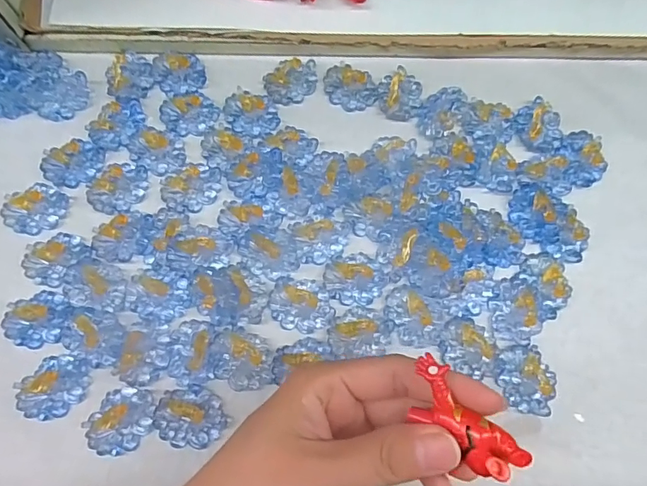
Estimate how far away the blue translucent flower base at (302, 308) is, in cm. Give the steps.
Edges: (269, 308), (334, 308)
Real size: about 3.7 cm
Apparent size = 334 - 269 = 65 px
Focal length: about 450 px
Depth = focal length * real size / apparent size = 450 * 3.7 / 65 = 25.6 cm
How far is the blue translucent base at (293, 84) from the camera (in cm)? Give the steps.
Edges: (262, 80), (317, 80)
Real size: about 3.7 cm
Apparent size = 317 - 262 = 55 px
Depth = focal length * real size / apparent size = 450 * 3.7 / 55 = 30.3 cm
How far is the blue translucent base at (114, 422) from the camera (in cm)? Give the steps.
Edges: (82, 424), (152, 424)
Real size: about 3.8 cm
Apparent size = 152 - 82 = 70 px
Depth = focal length * real size / apparent size = 450 * 3.8 / 70 = 24.4 cm
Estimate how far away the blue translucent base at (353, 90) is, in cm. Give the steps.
Edges: (323, 87), (377, 87)
Real size: about 3.6 cm
Apparent size = 377 - 323 = 54 px
Depth = focal length * real size / apparent size = 450 * 3.6 / 54 = 30.0 cm
